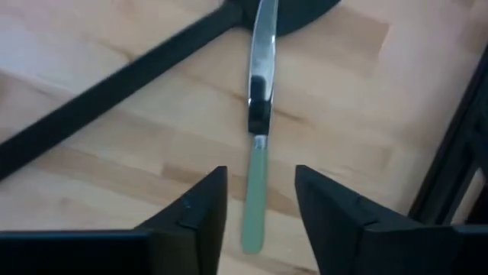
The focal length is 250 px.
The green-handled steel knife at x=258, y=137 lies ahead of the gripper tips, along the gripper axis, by 9.3 cm.
